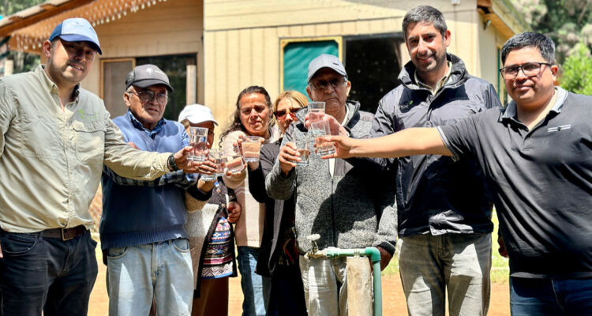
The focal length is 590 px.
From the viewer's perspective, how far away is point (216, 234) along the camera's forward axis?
4586 millimetres

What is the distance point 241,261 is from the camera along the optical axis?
473 cm

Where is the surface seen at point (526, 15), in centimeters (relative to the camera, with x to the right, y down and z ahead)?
(1158, -717, 2959)

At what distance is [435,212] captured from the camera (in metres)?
3.49

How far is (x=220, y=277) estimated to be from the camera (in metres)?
4.66

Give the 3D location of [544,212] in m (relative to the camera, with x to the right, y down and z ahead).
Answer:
(1.23, 0.27, 2.91)

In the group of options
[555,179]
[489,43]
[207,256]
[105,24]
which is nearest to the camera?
[555,179]

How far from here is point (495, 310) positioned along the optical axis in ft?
21.3

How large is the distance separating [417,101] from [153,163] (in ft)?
5.61

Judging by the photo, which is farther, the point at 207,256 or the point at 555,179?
the point at 207,256

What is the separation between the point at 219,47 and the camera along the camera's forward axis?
35.8 feet

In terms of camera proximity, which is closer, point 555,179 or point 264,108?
point 555,179

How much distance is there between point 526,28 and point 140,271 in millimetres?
11511

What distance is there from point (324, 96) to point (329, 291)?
123cm

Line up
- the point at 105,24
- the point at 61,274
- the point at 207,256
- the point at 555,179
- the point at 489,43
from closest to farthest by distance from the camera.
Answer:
the point at 555,179, the point at 61,274, the point at 207,256, the point at 489,43, the point at 105,24

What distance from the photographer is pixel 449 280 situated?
11.6 feet

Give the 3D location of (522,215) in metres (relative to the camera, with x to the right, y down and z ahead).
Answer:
(1.14, 0.29, 2.97)

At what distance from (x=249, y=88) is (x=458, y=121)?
6.67 feet

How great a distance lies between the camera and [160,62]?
40.6ft

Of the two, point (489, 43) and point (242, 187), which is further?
point (489, 43)

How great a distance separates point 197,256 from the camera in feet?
14.7

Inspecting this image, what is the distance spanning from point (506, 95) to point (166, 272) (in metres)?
11.2

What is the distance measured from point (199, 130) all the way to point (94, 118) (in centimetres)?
70
